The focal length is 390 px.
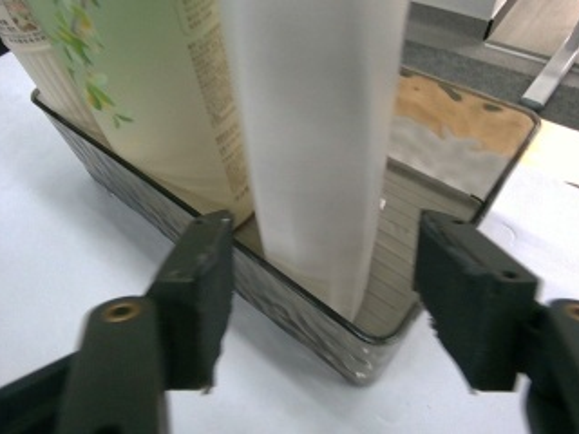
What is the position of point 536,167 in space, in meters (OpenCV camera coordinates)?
(0.186, -0.038, 0.294)

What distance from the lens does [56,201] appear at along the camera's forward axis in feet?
0.965

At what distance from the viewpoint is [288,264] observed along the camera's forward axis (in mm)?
163

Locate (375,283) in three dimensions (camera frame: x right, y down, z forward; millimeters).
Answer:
(51, 40, 235)

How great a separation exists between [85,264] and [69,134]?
85 millimetres

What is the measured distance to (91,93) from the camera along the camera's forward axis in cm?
17.0

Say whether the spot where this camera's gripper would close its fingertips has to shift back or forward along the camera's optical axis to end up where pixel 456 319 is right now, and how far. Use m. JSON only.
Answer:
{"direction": "back", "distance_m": 0.032}

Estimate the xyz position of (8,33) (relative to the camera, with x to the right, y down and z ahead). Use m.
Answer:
(-0.139, -0.091, 0.193)

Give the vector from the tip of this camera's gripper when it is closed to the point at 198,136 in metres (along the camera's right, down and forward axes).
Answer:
(-0.053, -0.047, 0.078)

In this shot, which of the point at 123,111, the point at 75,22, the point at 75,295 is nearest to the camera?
the point at 75,22

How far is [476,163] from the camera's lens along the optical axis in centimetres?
24.5

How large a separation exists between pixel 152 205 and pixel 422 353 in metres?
0.170

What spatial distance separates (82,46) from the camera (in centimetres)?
14.8

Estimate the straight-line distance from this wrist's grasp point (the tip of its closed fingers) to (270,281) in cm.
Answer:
6.2

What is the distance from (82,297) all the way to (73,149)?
0.103 meters

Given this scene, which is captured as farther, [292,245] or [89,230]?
[89,230]

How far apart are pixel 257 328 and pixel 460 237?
15.9 centimetres

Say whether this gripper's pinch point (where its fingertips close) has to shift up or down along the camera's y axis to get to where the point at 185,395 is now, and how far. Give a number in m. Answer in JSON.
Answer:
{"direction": "down", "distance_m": 0.086}

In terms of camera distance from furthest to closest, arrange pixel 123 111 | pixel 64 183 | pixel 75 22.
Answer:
pixel 64 183, pixel 123 111, pixel 75 22

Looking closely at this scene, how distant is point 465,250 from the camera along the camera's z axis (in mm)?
82

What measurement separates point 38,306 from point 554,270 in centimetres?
31.6

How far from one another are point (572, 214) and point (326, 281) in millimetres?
192

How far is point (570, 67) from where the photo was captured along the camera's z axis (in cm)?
131.7

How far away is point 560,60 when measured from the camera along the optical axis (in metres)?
1.303

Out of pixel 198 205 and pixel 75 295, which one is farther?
pixel 75 295

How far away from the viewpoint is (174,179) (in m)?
0.205

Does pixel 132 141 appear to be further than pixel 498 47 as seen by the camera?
No
